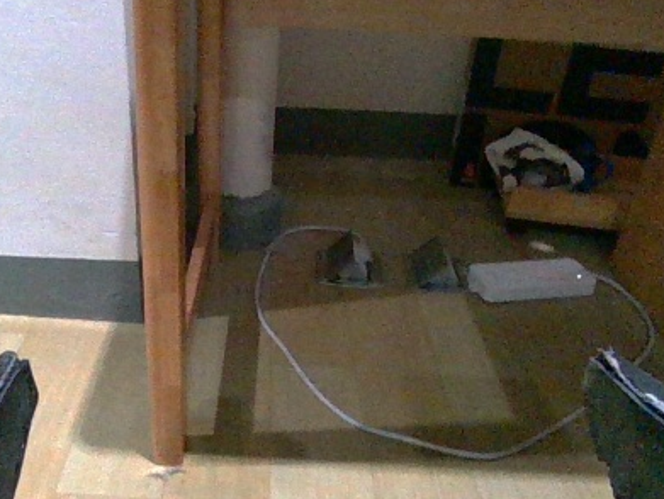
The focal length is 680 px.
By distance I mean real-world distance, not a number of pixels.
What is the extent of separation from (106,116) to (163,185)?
0.333 meters

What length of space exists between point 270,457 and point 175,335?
0.711 feet

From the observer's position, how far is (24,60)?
788 mm

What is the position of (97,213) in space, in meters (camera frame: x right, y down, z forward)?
(-0.323, -0.050, 0.903)

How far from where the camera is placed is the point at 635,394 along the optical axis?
0.094 meters

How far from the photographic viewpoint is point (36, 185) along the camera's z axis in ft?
2.855

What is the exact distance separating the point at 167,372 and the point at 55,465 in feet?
0.647

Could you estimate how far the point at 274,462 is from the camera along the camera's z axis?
767 millimetres

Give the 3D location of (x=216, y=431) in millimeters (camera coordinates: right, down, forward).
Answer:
(-137, 215, 791)

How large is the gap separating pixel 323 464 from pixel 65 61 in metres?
0.568

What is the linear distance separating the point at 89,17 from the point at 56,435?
1.603ft

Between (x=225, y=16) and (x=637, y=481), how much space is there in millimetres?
934

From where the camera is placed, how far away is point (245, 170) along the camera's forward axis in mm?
1089

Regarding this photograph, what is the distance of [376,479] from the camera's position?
764mm

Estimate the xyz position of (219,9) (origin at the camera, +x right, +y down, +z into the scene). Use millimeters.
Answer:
(-150, -321, 889)

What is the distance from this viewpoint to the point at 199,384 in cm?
84.5

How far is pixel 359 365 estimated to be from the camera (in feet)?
2.970

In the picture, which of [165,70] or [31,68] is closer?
[165,70]

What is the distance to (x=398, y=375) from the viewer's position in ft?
2.945

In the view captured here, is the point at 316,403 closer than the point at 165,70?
No
